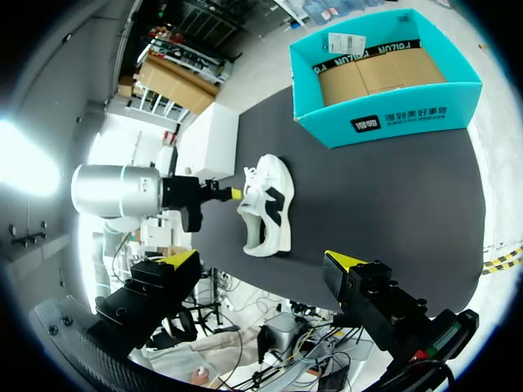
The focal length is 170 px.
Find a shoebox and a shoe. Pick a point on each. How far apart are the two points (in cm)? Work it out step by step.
Shoebox: pixel (380, 75), depth ≈ 30.5 cm
Shoe: pixel (270, 187), depth ≈ 45.8 cm
Offset in the image plane ≈ 42.7 cm
Depth offset = 45.8 - 30.5 = 15.3 cm
Distance = √(offset in the image plane² + depth offset²) = √(42.7² + 15.3²) = 45.4 cm
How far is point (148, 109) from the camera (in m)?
3.915
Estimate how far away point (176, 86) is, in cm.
263.2
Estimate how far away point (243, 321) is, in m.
1.535
